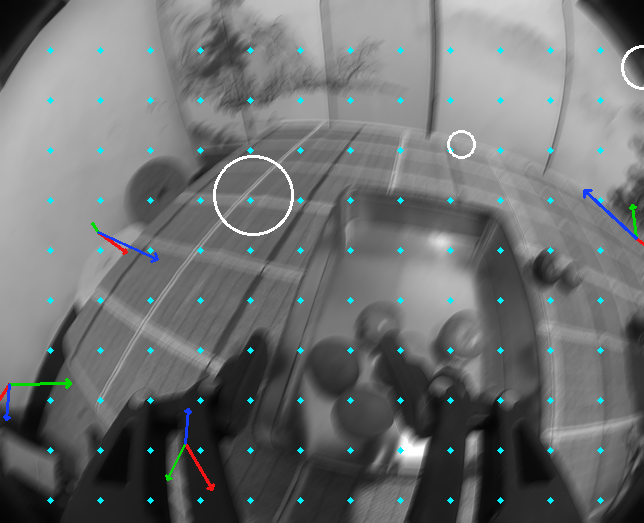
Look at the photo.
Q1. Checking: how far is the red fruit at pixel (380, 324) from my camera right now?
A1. Around 16.7 cm

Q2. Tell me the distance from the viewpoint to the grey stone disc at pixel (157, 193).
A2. Around 120.5 cm

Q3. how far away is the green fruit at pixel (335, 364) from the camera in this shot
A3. Around 14.5 cm

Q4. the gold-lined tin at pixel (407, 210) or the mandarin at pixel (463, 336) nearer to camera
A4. The mandarin

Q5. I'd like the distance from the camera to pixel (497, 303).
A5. Around 19.4 cm

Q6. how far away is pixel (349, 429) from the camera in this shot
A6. Around 12.5 cm

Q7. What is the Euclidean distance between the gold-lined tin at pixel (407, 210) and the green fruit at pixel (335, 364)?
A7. Around 17.6 cm

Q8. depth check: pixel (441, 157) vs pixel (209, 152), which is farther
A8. Pixel (209, 152)

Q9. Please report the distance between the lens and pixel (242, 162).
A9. Around 43.0 cm

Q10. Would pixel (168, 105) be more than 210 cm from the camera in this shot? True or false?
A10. False

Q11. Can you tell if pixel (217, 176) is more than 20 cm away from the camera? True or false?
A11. True

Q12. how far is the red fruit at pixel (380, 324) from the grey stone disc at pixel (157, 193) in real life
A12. Around 155.7 cm

